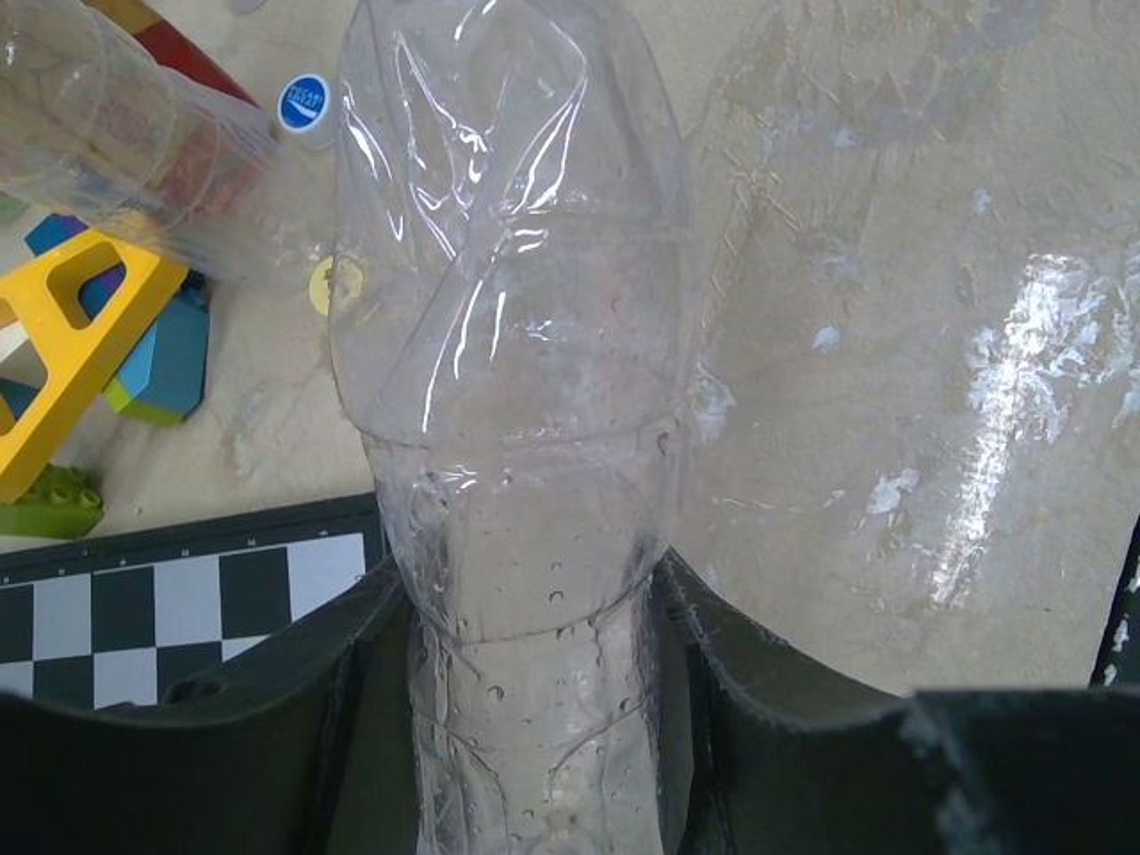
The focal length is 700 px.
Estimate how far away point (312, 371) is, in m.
0.315
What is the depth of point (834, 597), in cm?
24.1
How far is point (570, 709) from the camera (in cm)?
9.3
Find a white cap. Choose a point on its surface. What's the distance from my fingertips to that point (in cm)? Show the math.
Where the fingertips would meet: at (542, 548), depth: about 14.8 cm
White cap: at (307, 107), depth: about 31.6 cm
Ahead = object depth - fingertip depth = 31.6 - 14.8 = 16.8 cm
Right of the fingertips: about -11.8 cm
Down from the fingertips: about -17.4 cm
Distance = sqrt(ahead^2 + right^2 + down^2) = sqrt(16.8^2 + (-11.8)^2 + (-17.4)^2) = 26.9 cm
